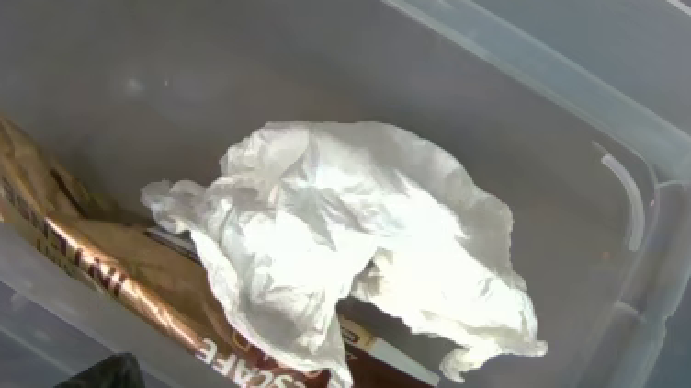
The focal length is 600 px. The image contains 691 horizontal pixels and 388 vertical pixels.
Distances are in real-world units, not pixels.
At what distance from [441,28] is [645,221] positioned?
11.3 cm

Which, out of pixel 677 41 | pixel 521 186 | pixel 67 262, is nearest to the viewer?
pixel 677 41

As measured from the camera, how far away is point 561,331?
0.217 metres

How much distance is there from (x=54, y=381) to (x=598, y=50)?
0.223 metres

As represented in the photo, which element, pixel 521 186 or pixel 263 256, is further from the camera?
pixel 521 186

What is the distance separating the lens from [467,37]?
236 millimetres

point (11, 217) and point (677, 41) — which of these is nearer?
point (677, 41)

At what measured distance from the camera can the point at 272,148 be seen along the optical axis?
0.185 metres

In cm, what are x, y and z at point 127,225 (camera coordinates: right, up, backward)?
(-7.2, -1.0, -21.6)

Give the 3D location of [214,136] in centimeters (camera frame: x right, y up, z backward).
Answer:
(-4.9, 2.2, -23.7)

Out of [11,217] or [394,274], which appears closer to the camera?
[394,274]

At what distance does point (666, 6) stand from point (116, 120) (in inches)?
7.72

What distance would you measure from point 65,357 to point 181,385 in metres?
0.041

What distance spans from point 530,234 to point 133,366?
0.161 meters

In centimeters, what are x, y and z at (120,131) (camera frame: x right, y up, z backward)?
(-8.3, 2.4, -23.9)

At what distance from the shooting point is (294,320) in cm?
18.9

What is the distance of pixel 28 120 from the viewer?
0.794 ft

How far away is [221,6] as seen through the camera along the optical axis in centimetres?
24.6

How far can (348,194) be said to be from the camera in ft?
0.566

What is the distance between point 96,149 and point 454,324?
5.83 inches

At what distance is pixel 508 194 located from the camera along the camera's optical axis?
226 millimetres

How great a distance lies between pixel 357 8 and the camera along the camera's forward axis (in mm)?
242

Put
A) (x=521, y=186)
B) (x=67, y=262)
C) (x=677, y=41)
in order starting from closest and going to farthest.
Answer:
(x=677, y=41), (x=67, y=262), (x=521, y=186)
